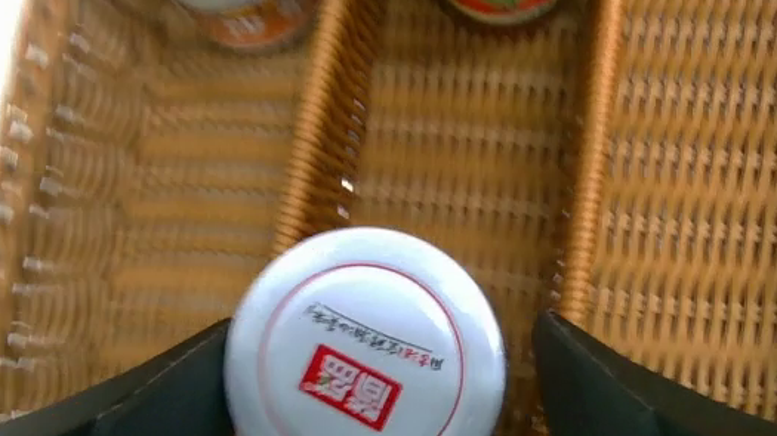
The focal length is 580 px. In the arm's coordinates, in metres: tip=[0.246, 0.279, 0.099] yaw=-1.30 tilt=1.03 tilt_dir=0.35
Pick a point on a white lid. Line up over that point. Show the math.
White lid: pixel (366, 358)
Going straight down, the gripper lands at: (389, 328)
Gap right in the image ≈ 0.001 m
Gap up in the image ≈ -0.008 m
Image right, in the arm's axes = (cos(yaw), sin(yaw)) = (cos(-1.30), sin(-1.30)) = (0.267, -0.964)
Image up, in the arm's axes = (-sin(yaw), cos(yaw)) = (0.964, 0.267)
Move = gap right · image right + gap up · image up = 0.001 · (0.267, -0.964) + (-0.008) · (0.964, 0.267) = (-0.007, -0.003) m
Target = tip + move = (0.246, 0.279) + (-0.007, -0.003) = (0.239, 0.276) m
Distance to move = √((-0.007)² + (-0.003)²) = 0.008 m
Lined up to begin with (within 0.02 m)? 0.008 < 0.02, so yes
